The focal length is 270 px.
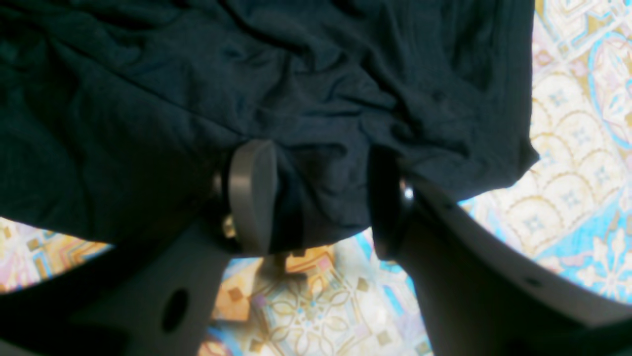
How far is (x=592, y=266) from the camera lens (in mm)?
167

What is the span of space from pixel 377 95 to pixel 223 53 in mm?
100

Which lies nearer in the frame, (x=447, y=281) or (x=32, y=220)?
(x=447, y=281)

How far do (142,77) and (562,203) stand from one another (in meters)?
0.27

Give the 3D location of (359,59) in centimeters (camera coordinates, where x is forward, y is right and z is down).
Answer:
(17.2, 2.7, -7.6)

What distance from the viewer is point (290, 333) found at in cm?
16.3

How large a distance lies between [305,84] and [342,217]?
85 millimetres

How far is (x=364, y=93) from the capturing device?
0.17 metres

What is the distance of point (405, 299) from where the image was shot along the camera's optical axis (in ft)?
0.53

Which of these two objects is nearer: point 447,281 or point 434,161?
point 447,281

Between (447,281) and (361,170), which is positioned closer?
(447,281)

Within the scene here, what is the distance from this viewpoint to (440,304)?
71 millimetres

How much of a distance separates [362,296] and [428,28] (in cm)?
17.4

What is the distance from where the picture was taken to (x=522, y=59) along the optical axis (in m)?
0.17

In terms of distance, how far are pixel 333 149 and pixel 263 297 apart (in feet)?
0.33

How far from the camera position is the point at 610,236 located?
16.8cm

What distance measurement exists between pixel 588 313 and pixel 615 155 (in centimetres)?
20.2

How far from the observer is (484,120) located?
171 mm

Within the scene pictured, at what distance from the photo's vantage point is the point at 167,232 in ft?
0.22

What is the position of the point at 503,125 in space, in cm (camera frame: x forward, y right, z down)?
(17.1, 11.9, -3.4)

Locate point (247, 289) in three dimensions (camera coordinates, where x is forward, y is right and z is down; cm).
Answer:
(16.6, -4.2, 6.8)
